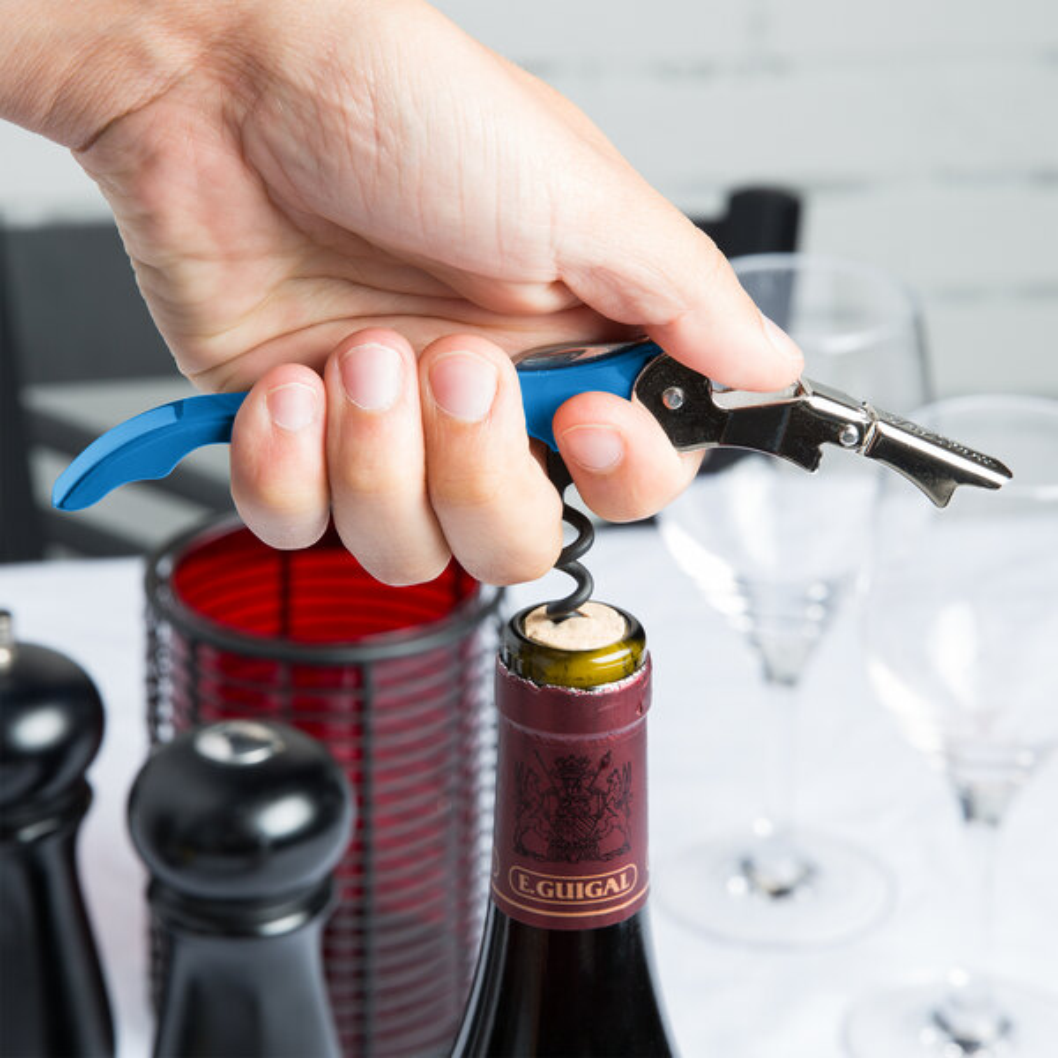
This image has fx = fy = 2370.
- 25 cm — is the cork closer than that to the camera? Answer yes or no.
= no
- 20 cm — is the maroon foil capsule closer than that to the camera? Answer yes or no.
= no
- 40 cm — is the wine glass @ <792, 598> closer than that to the camera? Answer yes or no.
= no
- 86 cm — is the wine bottle @ <568, 847> closer than that to the camera? Answer yes or no.
= yes
- 80 cm — is the blue corkscrew handle closer than that to the camera? Answer yes or no.
= yes
- 30 cm — is the corkscrew @ <581, 374> closer than that to the camera? Answer yes or no.
= no
- What distance separates point <769, 829> from the camera (cm)? Just the number.
= 70.6
